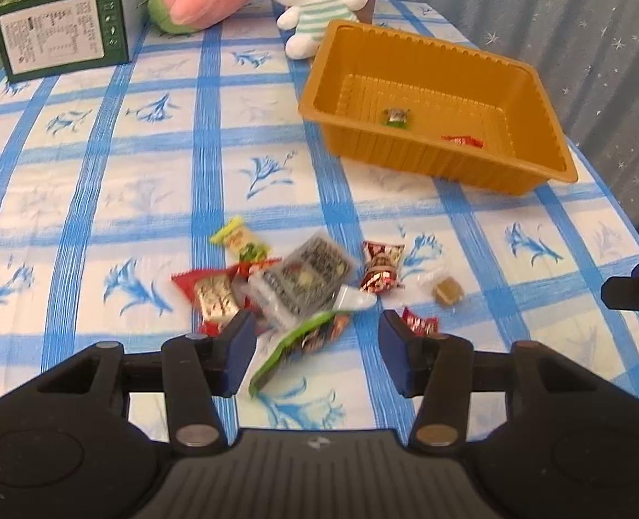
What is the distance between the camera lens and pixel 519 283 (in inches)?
13.13

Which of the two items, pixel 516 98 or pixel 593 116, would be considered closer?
pixel 516 98

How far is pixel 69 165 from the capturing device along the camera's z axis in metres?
0.356

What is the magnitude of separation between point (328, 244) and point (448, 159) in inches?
5.83

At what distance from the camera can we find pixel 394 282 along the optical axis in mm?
308

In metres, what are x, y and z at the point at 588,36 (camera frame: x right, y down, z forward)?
(0.647, -0.510, 0.709)

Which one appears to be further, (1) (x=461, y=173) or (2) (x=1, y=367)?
(1) (x=461, y=173)

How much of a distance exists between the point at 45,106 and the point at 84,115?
76 mm

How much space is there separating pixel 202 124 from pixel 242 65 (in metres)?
0.134

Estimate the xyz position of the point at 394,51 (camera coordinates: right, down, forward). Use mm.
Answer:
(92, -253, 450)

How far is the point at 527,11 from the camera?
2.181 feet

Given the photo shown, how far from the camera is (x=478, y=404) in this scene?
269 millimetres

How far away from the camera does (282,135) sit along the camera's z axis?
40.8 cm

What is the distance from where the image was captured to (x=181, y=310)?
0.291m

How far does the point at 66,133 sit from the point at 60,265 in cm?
17.9

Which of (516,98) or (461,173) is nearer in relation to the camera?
(461,173)

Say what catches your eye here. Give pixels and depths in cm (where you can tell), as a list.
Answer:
- green box (66,20): 38.9 cm
- green packet (299,347): 26.2 cm
- red-wrapped snack (463,141)
- green-wrapped snack (397,117)
- orange plastic tray (533,82): 41.9 cm

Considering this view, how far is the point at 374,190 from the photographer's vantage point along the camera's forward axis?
0.379 m
